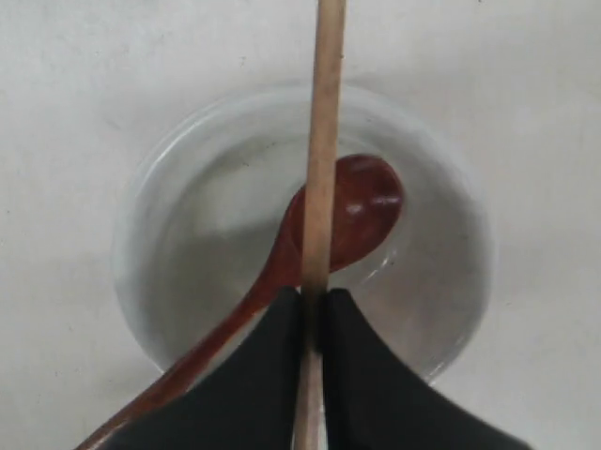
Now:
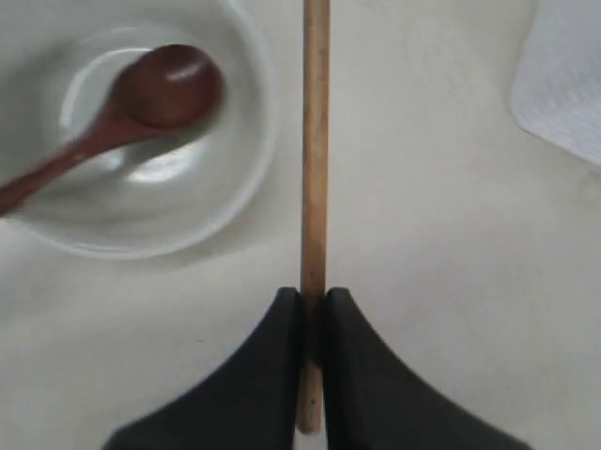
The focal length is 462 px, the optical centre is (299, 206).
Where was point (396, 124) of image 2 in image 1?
[576, 243]
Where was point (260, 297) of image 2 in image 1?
hidden
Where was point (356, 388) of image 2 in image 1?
on the gripper
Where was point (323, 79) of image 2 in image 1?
moved
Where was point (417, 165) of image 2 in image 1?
[586, 287]
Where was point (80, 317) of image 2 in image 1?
hidden
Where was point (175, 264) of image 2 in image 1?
hidden
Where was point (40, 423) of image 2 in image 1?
out of view
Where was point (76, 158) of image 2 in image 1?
[245, 315]
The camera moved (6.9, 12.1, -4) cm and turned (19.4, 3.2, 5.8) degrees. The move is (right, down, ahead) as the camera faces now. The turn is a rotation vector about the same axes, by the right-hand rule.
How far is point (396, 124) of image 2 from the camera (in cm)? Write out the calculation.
Same point in image 1: (576, 243)
Lens distortion: small
With the camera's turn undone = (576, 243) rotated by (-19.4, -3.2, -5.8) degrees = (572, 377)
Parallax in y = 377 - 124 = 253 px
Pixels from centre = 377 - 206 = 171 px
Depth = (focal length × move down - pixels from centre × move ahead) / parallax = (462 × 12.1 - 171 × (-4)) / 253 = (5590.2 - (-684)) / 253 = 6274.2 / 253 = 24.8 cm
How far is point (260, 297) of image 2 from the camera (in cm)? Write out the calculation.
Same point in image 1: hidden, so can't triangulate
Estimated depth ≈ 23.9 cm
